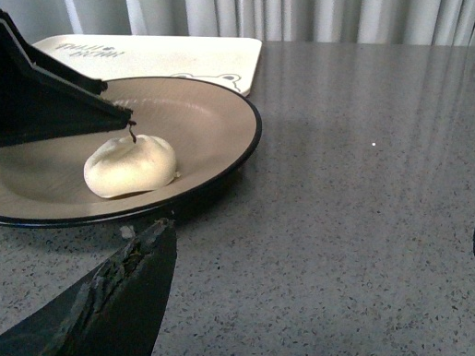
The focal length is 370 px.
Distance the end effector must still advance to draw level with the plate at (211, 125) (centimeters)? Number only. 21.7
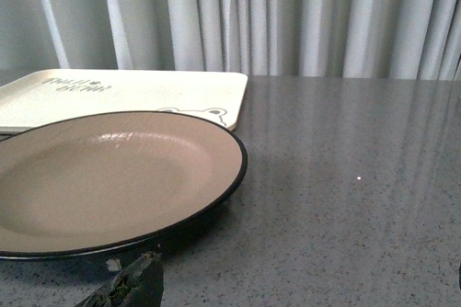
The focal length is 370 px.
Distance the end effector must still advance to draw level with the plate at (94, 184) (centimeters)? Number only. 19.6
